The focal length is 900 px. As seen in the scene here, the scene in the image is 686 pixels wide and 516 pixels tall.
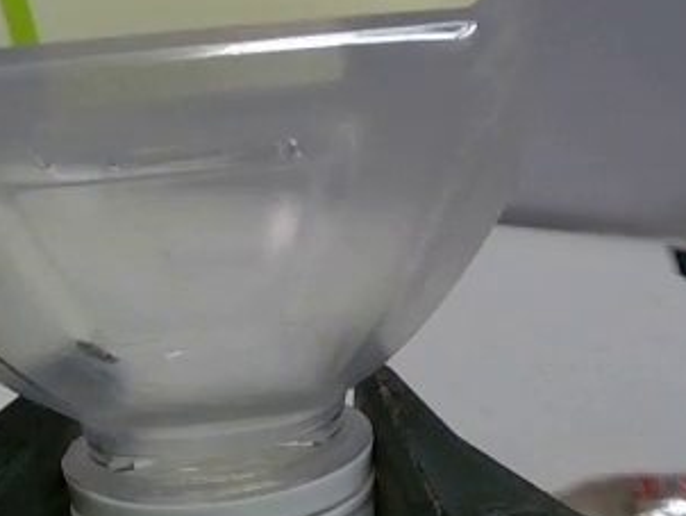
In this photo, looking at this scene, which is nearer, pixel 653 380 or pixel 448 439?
pixel 448 439

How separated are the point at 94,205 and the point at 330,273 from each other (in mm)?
27

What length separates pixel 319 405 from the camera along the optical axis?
10.8 cm

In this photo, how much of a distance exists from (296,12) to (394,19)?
0.033 ft

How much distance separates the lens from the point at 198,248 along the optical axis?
9.5 cm

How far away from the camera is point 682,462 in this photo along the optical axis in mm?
729

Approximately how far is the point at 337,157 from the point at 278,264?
0.013 metres

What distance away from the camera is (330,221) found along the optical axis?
0.319 ft

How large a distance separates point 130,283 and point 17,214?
14mm

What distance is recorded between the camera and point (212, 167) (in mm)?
93

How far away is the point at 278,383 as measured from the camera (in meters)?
0.102

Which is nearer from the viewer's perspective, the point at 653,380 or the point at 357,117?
the point at 357,117

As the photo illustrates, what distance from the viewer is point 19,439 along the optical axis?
10.2 centimetres

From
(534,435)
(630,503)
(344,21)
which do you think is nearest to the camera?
(344,21)

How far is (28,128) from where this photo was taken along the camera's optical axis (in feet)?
0.290

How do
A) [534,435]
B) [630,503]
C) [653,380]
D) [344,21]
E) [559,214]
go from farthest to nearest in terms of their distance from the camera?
1. [559,214]
2. [653,380]
3. [534,435]
4. [630,503]
5. [344,21]

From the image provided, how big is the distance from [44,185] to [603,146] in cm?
69.0

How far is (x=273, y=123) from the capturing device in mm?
93

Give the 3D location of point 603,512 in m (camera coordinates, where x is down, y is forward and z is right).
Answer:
(0.179, 0.638, 0.182)

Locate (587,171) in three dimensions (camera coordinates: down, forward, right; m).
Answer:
(-0.071, 0.763, 0.201)

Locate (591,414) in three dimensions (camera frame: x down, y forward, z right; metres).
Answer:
(0.125, 0.728, 0.197)
